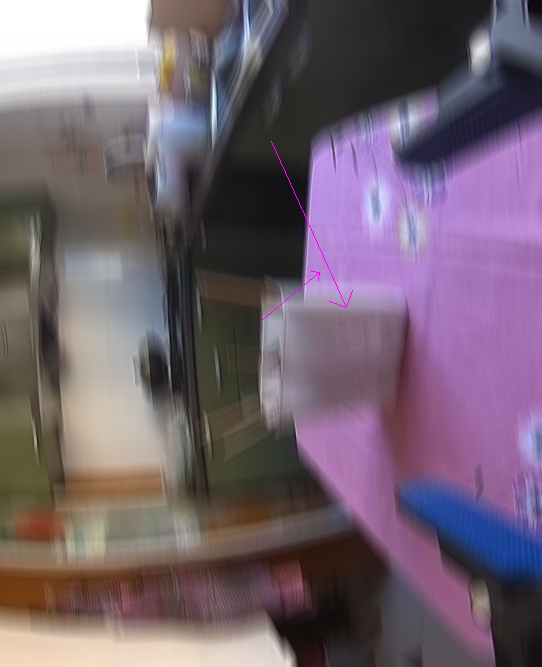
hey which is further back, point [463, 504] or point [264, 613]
Point [264, 613].
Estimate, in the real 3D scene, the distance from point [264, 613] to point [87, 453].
151cm.
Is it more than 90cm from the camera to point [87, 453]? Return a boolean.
True
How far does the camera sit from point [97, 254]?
232cm.
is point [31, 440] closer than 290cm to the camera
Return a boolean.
True
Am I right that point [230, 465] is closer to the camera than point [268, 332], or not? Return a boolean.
False
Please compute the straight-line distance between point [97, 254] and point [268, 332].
227cm.
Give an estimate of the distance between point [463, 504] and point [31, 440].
218cm.
